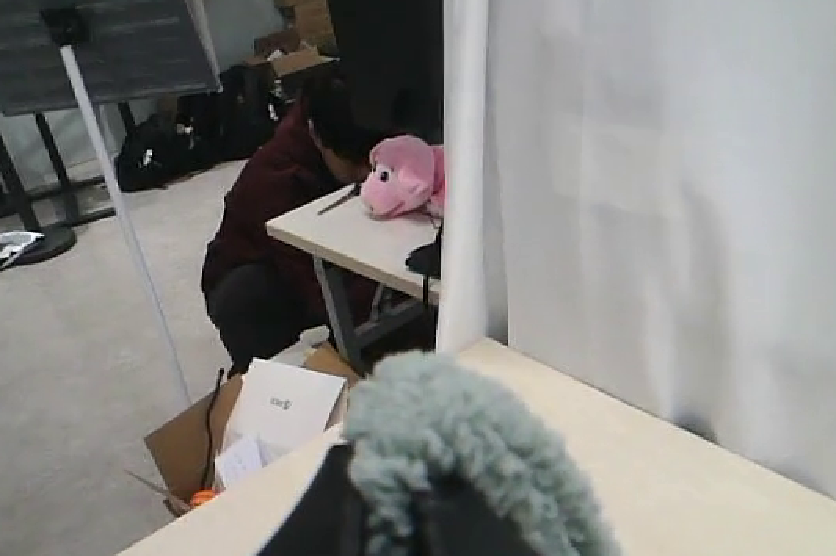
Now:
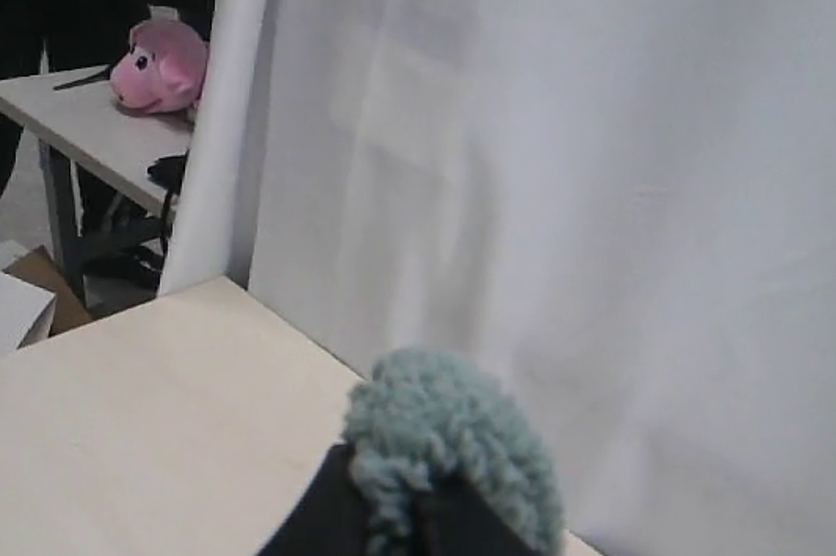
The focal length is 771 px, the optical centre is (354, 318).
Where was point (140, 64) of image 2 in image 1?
[383, 178]
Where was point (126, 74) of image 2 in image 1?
[373, 188]
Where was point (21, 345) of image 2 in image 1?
[327, 426]
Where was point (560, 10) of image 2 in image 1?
[737, 61]
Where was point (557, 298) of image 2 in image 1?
[797, 301]
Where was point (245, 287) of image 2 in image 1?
[506, 343]
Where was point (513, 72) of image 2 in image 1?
[707, 119]
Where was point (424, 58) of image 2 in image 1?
[626, 126]
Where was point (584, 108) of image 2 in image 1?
[779, 135]
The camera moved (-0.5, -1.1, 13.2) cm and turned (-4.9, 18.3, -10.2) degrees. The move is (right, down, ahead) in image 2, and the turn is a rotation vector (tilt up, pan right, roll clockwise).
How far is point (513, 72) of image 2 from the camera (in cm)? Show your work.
Same point in image 1: (707, 119)
Lens distortion: small
Without the rotation = (707, 119) rotated by (4.9, -18.3, 10.2) degrees = (477, 110)
Shift in y = 110 - 72 = 38 px
Pixels from centre = 110 - 318 = -208 px
Depth = (focal length * move down - pixels from centre * move ahead) / shift = (771 * (-1.1) - (-208) * 13.2) / 38 = (-848.1 - (-2745.6)) / 38 = 1897.5 / 38 = 49.9 cm
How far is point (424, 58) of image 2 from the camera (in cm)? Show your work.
Same point in image 1: (626, 126)
Lens distortion: small
Without the rotation = (626, 126) rotated by (4.9, -18.3, 10.2) degrees = (407, 97)
Shift in y = 97 - 58 = 39 px
Pixels from centre = 97 - 318 = -221 px
Depth = (focal length * move down - pixels from centre * move ahead) / shift = (771 * (-1.1) - (-221) * 13.2) / 39 = (-848.1 - (-2917.2)) / 39 = 2069.1 / 39 = 53.1 cm
